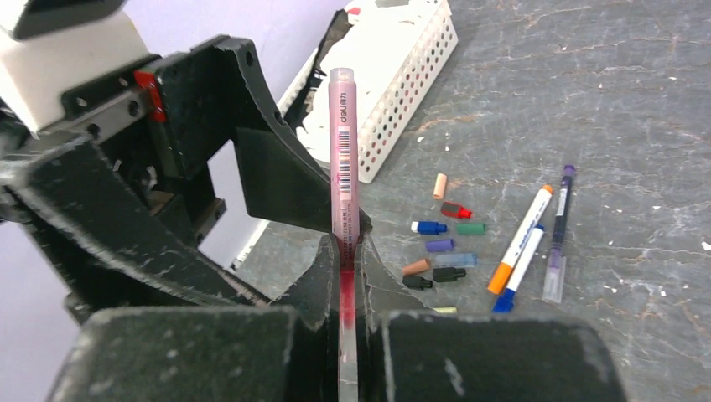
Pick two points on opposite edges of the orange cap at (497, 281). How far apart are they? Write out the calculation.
Real size ≈ 3.0 cm
Endpoints: (493, 292), (506, 265)
Size in pixels = sqrt((506 - 493)^2 + (292 - 265)^2) = 30 px
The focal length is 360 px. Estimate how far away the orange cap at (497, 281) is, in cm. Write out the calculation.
Depth = focal length * real size / size in pixels = 360 * 3.0 / 30 = 36.0 cm
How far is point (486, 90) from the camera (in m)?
0.480
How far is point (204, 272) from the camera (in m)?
0.120
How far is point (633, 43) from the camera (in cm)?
39.8
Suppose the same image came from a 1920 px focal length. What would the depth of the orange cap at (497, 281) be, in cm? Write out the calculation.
Depth = focal length * real size / size in pixels = 1920 * 3.0 / 30 = 192.0 cm
